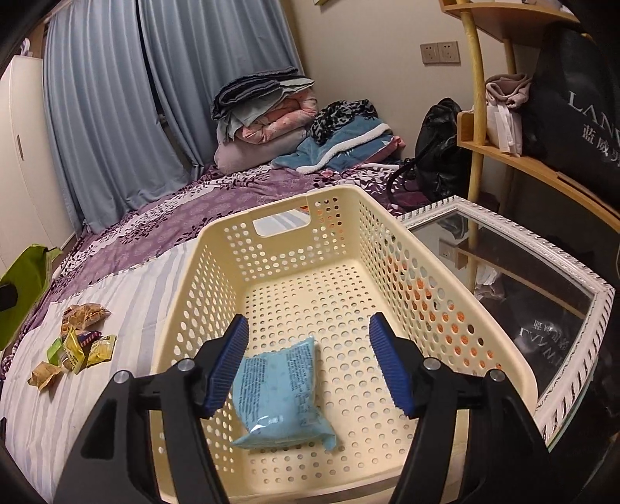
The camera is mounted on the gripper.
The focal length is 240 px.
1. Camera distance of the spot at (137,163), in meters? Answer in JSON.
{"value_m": 1.142}
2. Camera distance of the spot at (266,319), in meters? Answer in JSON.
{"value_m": 0.267}
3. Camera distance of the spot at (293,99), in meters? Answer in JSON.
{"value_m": 1.086}
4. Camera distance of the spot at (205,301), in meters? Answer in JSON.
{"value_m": 0.211}
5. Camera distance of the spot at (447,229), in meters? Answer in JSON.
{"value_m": 0.370}
